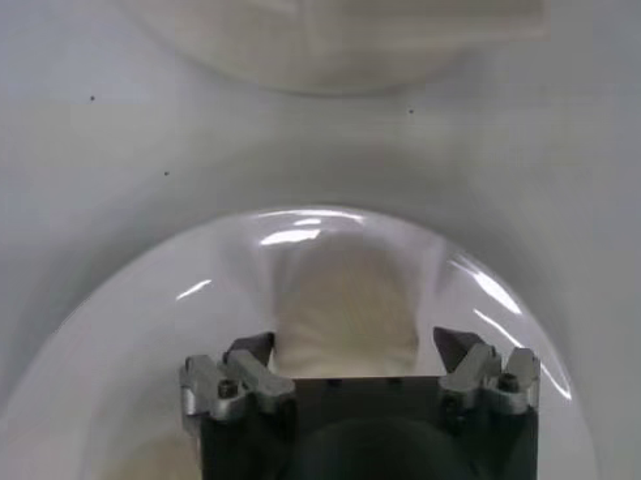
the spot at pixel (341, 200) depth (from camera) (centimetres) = 26
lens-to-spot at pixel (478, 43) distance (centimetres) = 28
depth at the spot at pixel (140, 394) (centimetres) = 23
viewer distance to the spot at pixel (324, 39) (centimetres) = 27
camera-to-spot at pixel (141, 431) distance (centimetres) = 23
